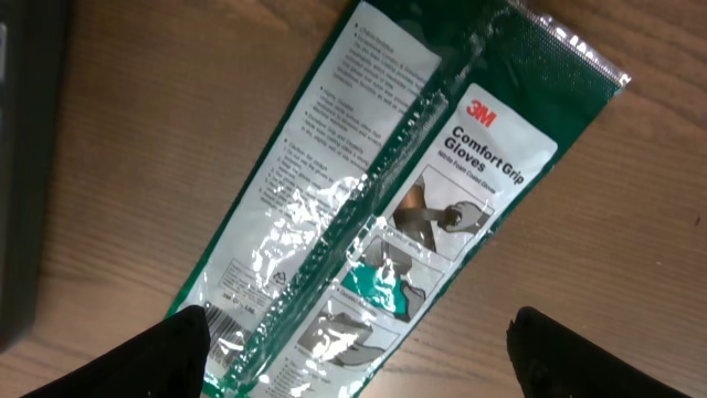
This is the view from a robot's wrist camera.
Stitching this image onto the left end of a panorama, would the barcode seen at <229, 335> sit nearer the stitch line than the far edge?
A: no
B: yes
A

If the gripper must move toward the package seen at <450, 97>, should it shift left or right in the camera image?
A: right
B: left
A

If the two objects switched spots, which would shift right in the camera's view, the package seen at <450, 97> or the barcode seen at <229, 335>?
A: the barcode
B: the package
A

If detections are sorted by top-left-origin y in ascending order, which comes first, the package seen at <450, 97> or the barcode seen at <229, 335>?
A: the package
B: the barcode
A

